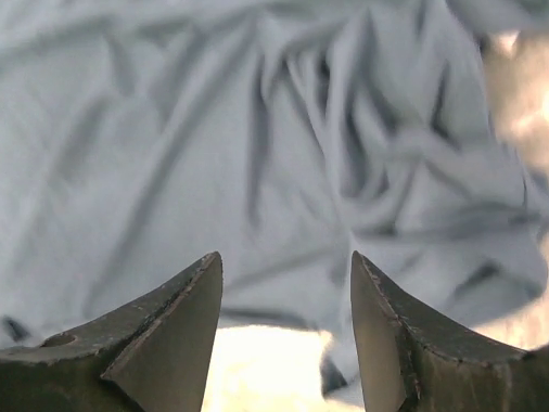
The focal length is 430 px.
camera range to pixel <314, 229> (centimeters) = 31
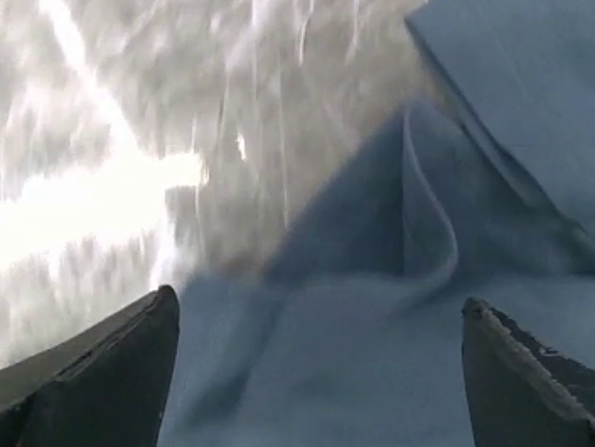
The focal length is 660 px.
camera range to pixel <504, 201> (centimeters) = 22
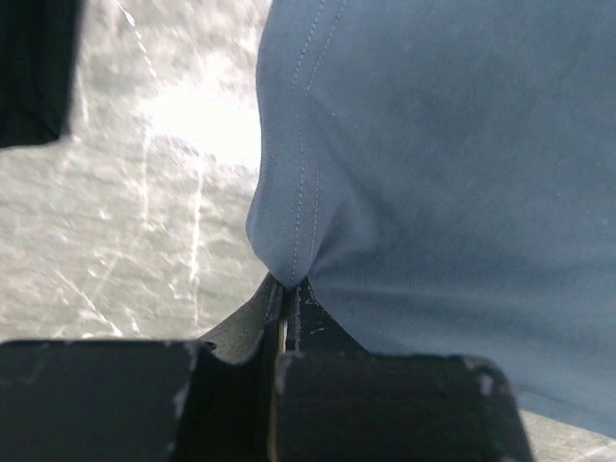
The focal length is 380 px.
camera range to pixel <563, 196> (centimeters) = 14
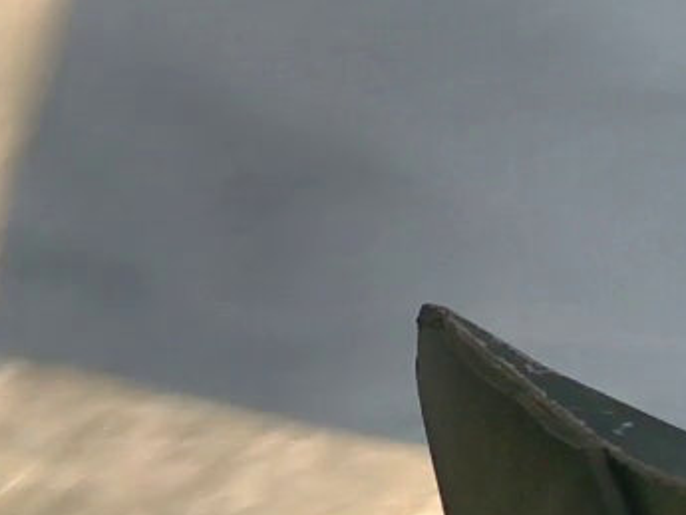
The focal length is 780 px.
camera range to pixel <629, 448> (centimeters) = 9
